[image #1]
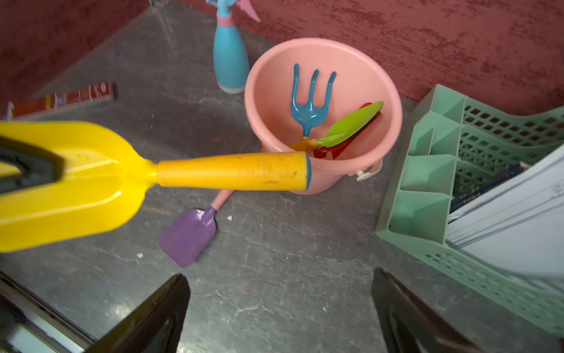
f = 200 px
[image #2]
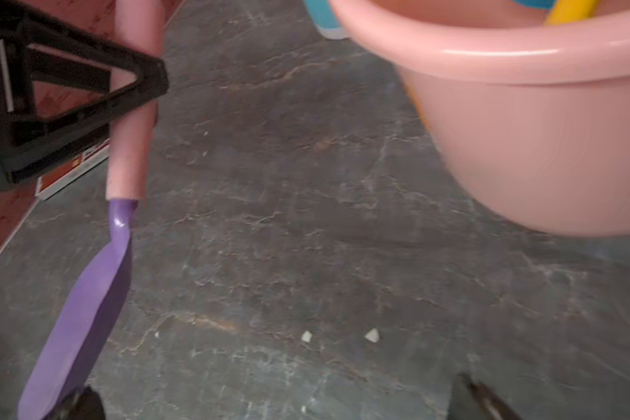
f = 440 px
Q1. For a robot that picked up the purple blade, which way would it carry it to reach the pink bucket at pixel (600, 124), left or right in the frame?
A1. right

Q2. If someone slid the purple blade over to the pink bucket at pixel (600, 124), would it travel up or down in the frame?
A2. up

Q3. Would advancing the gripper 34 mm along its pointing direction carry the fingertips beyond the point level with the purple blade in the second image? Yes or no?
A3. no

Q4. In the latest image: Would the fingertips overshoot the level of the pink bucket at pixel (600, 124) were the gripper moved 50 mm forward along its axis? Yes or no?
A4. no

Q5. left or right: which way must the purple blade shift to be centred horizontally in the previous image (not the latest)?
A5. right

